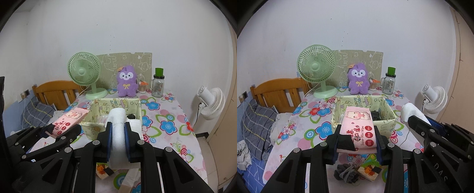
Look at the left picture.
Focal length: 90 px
Depth of the spot at pixel (50, 66) from the viewer? [centimeters]
Looks like 73 centimetres.
Depth of the bin at (95, 119) from the viewer? [centimeters]
Looks like 37 centimetres.
Depth of the spot at pixel (145, 42) from the viewer? [centimeters]
Looks like 53 centimetres.
Depth of the rolled white towel at (118, 126) from the viewer? [centimeters]
Looks like 11 centimetres.
Depth of the spot at pixel (153, 93) from the viewer? [centimeters]
Looks like 56 centimetres.
Depth of the spot at pixel (144, 53) from the viewer? [centimeters]
Looks like 57 centimetres.
Please compute the straight-line distance between the spot at pixel (144, 53) and the bin at (95, 119). [centimeters]
About 55 centimetres.
